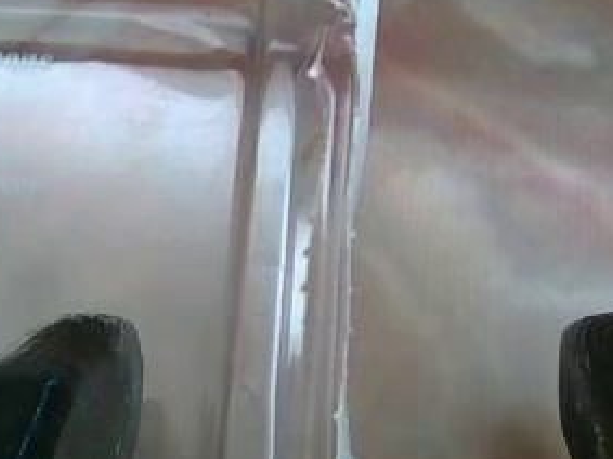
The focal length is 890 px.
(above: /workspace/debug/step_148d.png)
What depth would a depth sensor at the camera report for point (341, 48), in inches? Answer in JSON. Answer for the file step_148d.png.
{"answer_in": 5.8}

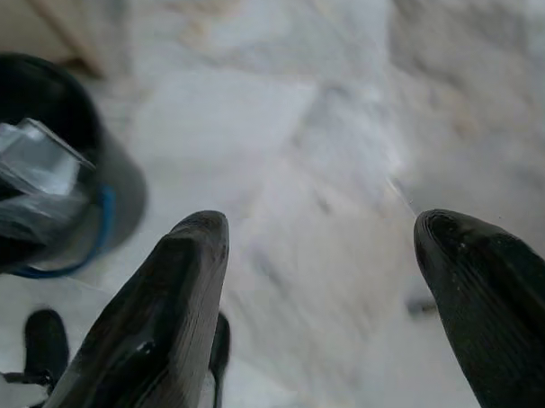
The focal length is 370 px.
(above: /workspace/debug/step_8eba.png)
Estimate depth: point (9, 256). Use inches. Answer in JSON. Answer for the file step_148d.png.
{"answer_in": 5.0}

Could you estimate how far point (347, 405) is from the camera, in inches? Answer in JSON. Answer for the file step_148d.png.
{"answer_in": 4.6}

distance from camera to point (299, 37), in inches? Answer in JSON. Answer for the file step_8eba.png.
{"answer_in": 32.3}

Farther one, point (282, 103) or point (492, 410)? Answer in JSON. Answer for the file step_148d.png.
{"answer": "point (282, 103)"}

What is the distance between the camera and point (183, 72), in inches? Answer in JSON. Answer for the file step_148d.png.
{"answer_in": 5.7}

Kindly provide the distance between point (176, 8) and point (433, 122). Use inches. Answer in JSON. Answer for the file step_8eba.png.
{"answer_in": 25.0}

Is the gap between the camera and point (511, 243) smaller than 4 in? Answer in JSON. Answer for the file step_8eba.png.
{"answer": true}

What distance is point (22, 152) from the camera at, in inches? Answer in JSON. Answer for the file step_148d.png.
{"answer_in": 5.4}

